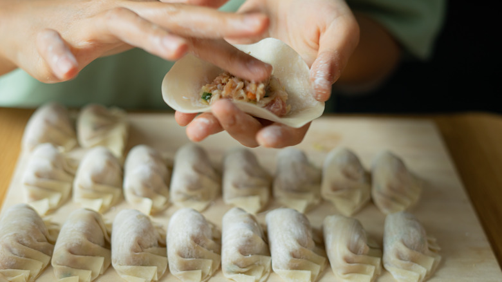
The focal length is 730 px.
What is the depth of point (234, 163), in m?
0.518
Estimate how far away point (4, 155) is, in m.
0.553
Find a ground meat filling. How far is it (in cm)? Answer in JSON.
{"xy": [247, 93], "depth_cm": 42.3}
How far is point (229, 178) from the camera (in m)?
0.511
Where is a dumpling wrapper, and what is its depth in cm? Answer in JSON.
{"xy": [264, 51], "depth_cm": 46.1}
